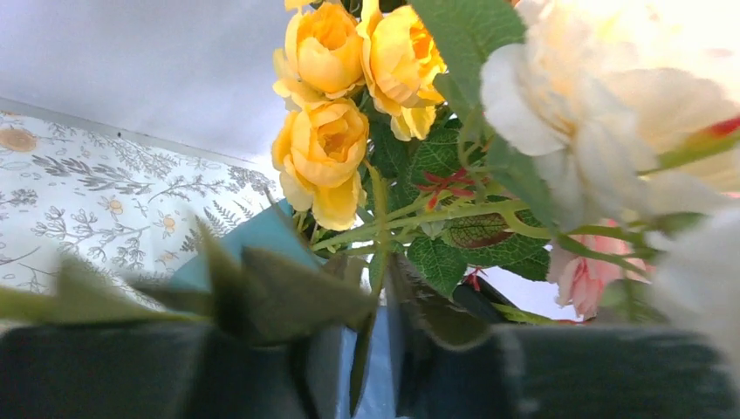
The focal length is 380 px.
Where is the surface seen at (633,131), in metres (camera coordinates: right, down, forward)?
(0.057, -0.018, 0.080)

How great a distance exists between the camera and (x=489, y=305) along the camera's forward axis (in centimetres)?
22.0

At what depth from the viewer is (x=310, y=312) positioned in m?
0.09

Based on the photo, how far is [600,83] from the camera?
8.1 centimetres

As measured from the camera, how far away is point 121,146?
0.45 m

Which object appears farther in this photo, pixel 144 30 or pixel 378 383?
pixel 378 383

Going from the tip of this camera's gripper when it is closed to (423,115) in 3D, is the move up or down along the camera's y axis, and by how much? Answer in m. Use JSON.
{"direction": "up", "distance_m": 0.065}

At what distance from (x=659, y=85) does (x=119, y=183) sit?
0.50 meters

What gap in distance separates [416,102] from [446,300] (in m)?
0.10

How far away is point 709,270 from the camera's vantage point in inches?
2.97

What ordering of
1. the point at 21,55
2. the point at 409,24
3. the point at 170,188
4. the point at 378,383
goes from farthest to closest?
the point at 378,383, the point at 170,188, the point at 21,55, the point at 409,24

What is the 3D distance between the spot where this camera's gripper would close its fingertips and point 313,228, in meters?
0.14

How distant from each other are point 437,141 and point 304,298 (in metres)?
0.12

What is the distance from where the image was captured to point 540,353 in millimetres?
31

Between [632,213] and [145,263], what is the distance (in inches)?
17.69

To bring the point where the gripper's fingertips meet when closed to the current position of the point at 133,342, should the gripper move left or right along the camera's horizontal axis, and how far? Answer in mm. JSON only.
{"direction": "left", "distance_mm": 18}

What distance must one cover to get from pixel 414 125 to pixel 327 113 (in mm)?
41

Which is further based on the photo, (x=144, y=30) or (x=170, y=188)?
(x=170, y=188)

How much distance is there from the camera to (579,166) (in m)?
0.09

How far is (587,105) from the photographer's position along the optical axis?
8.3 cm

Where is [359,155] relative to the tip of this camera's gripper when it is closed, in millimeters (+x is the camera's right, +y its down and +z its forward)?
(-4, -45, 24)

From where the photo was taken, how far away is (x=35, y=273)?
338 mm

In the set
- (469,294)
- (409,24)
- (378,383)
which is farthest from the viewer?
(378,383)

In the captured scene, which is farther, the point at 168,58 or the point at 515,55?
the point at 168,58

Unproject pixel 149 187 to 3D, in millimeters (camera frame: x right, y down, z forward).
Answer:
(-269, -32, 452)

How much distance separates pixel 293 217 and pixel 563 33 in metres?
0.23

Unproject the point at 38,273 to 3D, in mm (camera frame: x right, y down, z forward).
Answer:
(-305, 55, 339)
